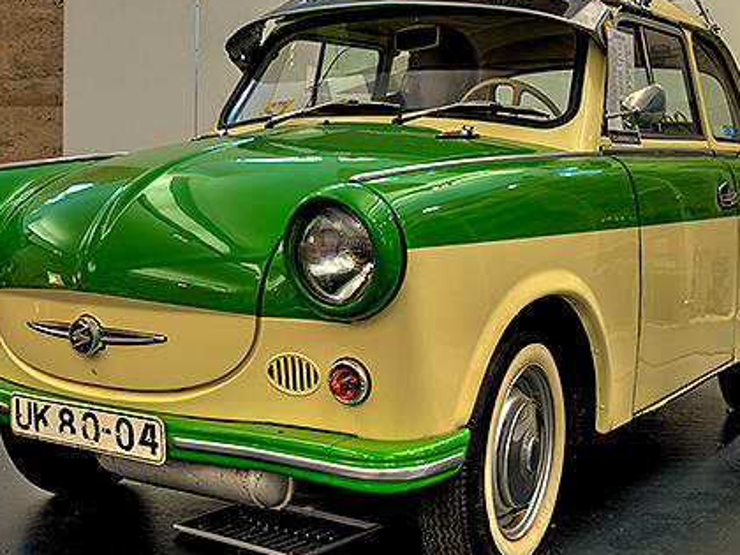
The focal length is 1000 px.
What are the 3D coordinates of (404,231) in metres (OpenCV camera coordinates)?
(0.07, -0.10, 2.08)

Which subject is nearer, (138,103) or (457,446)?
(457,446)

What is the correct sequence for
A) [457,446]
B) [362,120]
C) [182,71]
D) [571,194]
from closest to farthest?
1. [457,446]
2. [571,194]
3. [362,120]
4. [182,71]

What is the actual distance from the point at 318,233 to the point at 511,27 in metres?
1.41

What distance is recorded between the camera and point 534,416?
2.71 metres

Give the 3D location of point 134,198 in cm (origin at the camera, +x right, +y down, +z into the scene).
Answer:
(-59, -20, 250)

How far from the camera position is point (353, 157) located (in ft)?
8.49

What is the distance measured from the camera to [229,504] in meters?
3.22

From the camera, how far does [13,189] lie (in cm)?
283

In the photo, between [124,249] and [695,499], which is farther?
[695,499]

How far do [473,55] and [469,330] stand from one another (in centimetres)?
131

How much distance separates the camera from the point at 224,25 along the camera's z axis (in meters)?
6.68

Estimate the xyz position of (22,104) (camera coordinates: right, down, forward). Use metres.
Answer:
(-2.76, -1.37, 7.91)

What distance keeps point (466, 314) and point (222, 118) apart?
1.70 m

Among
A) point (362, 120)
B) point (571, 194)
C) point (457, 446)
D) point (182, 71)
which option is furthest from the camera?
point (182, 71)

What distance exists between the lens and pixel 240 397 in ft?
7.44

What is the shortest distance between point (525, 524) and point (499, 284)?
76 centimetres

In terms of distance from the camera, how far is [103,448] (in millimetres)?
2370

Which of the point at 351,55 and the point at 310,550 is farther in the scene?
the point at 351,55

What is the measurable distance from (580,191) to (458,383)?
78 centimetres

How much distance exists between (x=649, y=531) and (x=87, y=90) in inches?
201

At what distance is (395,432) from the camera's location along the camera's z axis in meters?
2.14

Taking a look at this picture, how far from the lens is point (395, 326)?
2.11 m
